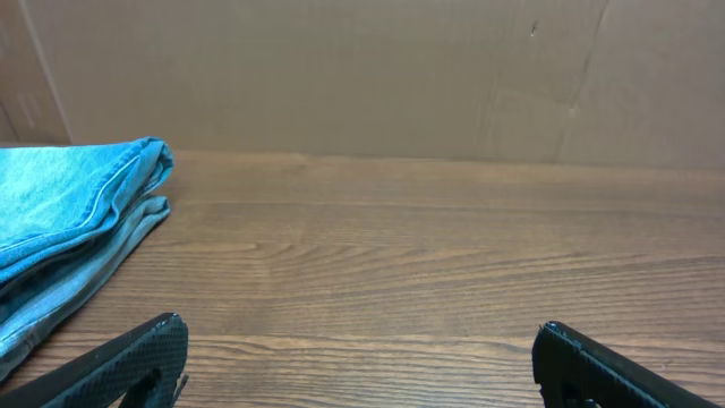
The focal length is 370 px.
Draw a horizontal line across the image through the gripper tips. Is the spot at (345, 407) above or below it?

below

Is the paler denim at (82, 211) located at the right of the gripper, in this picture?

no

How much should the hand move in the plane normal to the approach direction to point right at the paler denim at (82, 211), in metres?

left: 0.243 m, down: 0.071 m

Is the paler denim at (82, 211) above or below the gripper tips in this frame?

above

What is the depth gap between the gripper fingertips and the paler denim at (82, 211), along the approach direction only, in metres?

0.208 m

